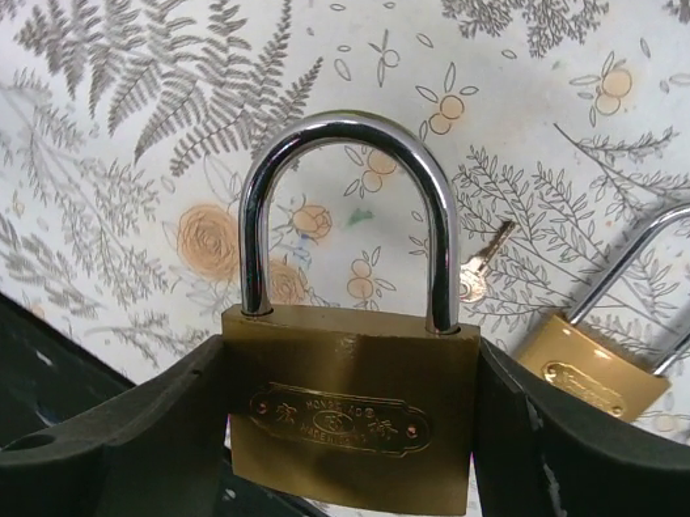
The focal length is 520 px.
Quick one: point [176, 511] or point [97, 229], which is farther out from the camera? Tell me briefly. Point [97, 229] is the more distant one.
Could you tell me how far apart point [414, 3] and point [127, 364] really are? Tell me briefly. roughly 9.8 inches
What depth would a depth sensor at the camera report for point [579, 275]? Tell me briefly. Its depth is about 8.5 inches.
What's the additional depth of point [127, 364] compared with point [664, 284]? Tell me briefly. Roughly 4.0 inches.
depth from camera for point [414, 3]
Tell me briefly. Estimated at 7.9 inches.
